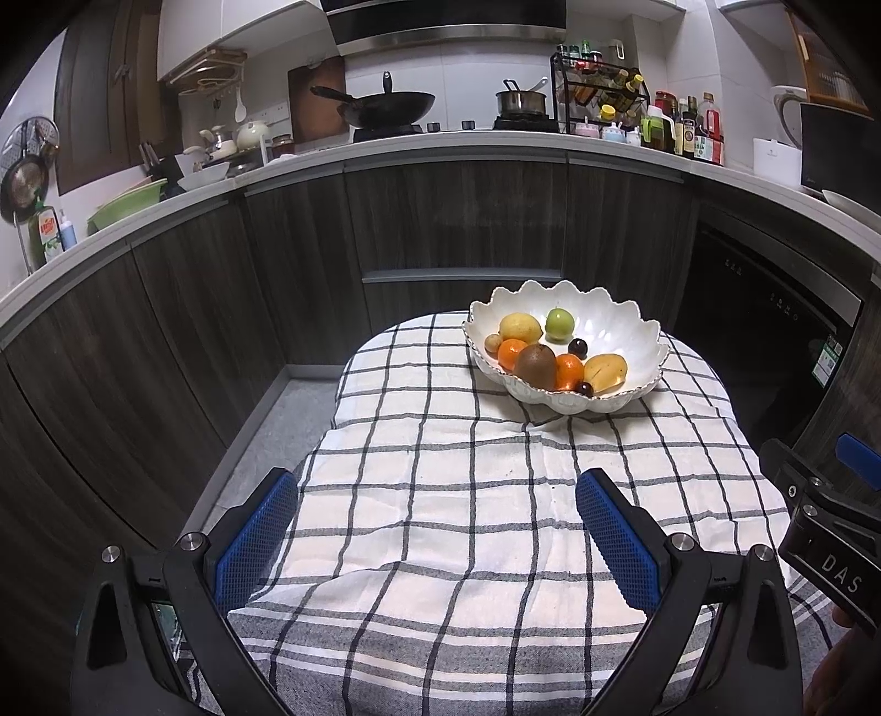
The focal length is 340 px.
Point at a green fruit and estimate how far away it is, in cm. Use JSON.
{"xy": [560, 324], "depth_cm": 48.1}
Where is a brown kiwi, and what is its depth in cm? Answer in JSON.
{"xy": [536, 365], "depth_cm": 37.2}
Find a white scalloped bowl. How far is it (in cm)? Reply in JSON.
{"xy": [623, 325], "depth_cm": 47.0}
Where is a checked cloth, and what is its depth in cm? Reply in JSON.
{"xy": [441, 496], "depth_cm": 31.8}
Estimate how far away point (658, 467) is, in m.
0.31
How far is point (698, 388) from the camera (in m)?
0.40
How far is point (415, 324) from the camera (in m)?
0.59
